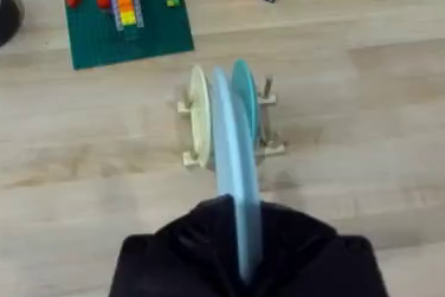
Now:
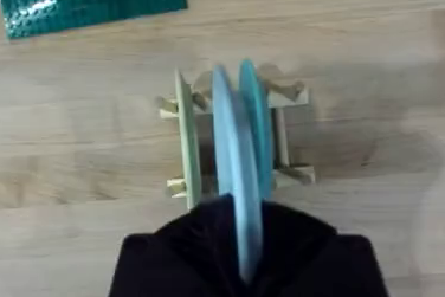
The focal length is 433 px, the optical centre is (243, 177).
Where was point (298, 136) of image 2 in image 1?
[273, 124]
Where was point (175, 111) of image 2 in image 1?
[189, 108]
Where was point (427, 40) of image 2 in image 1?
[347, 66]
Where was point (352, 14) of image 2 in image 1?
[298, 52]
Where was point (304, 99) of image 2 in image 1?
[274, 101]
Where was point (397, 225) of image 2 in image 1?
[342, 181]
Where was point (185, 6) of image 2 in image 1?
[192, 48]
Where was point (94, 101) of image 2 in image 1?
[130, 107]
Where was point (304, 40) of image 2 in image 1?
[270, 67]
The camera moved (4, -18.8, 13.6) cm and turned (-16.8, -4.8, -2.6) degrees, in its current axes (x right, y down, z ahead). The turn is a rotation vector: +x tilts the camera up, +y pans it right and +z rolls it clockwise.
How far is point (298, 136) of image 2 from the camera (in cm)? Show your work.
Same point in image 1: (273, 124)
Lens distortion: small
Without the rotation = (273, 124) rotated by (16.8, 4.8, 2.6) degrees = (320, -13)
Disparity in y = -13 - 136 = -149 px
Pixels from centre = -13 - 177 = -190 px
Depth = (focal length · move down - pixels from centre · move ahead) / disparity = (433 · (-18.8) - (-190) · 13.6) / (-149) = (-8140.4 - (-2584)) / (-149) = -5556.4 / (-149) = 37.3 cm
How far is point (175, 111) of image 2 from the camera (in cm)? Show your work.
Same point in image 1: (189, 108)
Lens distortion: small
Without the rotation = (189, 108) rotated by (16.8, 4.8, 2.6) degrees = (229, -34)
Disparity in y = -34 - 111 = -145 px
Pixels from centre = -34 - 177 = -211 px
Depth = (focal length · move down - pixels from centre · move ahead) / disparity = (433 · (-18.8) - (-211) · 13.6) / (-145) = (-8140.4 - (-2869.6)) / (-145) = -5270.8 / (-145) = 36.4 cm
